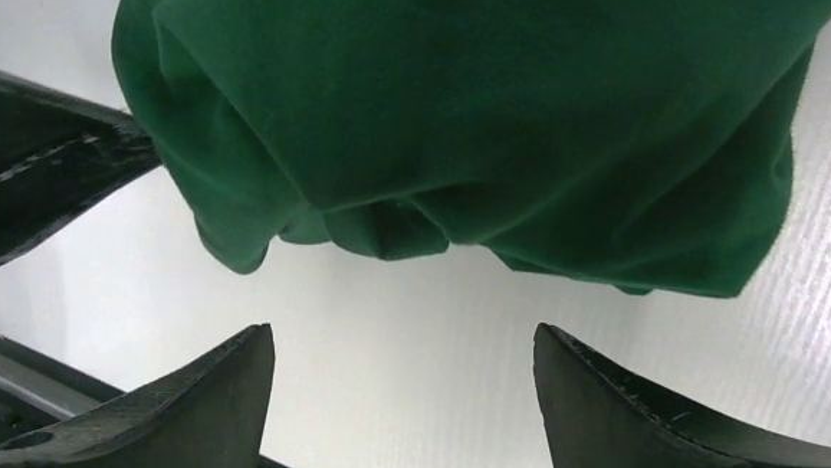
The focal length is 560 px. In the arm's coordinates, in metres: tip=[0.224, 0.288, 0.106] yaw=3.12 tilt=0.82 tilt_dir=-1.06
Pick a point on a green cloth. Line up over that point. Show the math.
Green cloth: pixel (567, 100)
Where the gripper would land: (507, 266)
Gap right in the image ≈ 0.040 m
Gap up in the image ≈ 0.057 m
Image right, in the arm's axes = (cos(yaw), sin(yaw)) = (cos(3.12), sin(3.12)) = (-1.000, 0.022)
Image up, in the arm's axes = (-sin(yaw), cos(yaw)) = (-0.022, -1.000)
Move = gap right · image right + gap up · image up = 0.040 · (-1.000, 0.022) + 0.057 · (-0.022, -1.000) = (-0.041, -0.056) m
New position = tip + move = (0.224, 0.288) + (-0.041, -0.056) = (0.183, 0.232) m
Length of the move = √((-0.041)² + (-0.056)²) = 0.069 m
Lined up already (within 0.02 m)? 0.069 ≥ 0.02, so no
